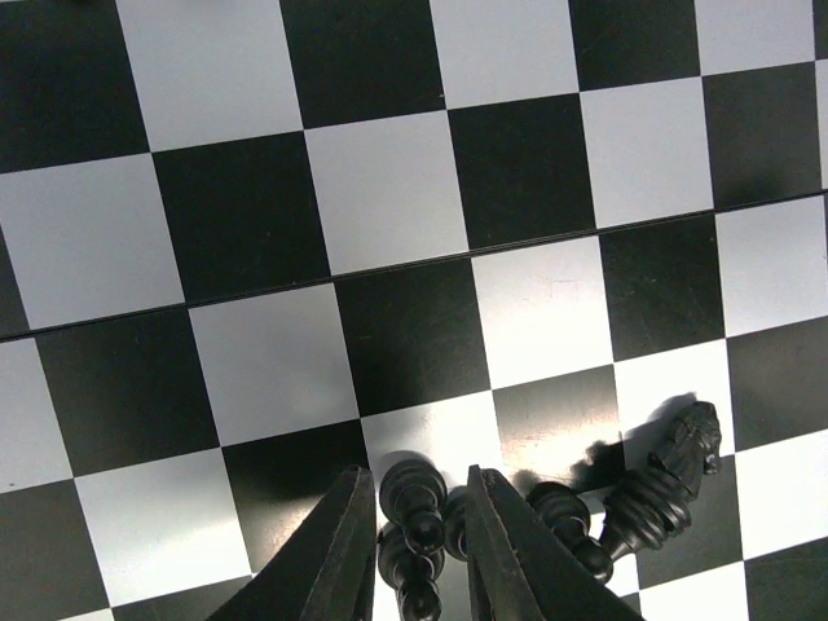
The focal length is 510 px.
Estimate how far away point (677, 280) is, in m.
0.125
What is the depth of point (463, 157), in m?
0.114
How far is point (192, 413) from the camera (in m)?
0.111
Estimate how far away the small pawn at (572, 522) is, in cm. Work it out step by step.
Physical size ≈ 2.5 cm
Endpoints: (538, 484), (612, 568)
Apparent size = √((612 − 538)² + (568 − 484)²) = 112 px
Depth = focal length × physical size / apparent size = 510 × 2.5 / 112 = 11.4 cm
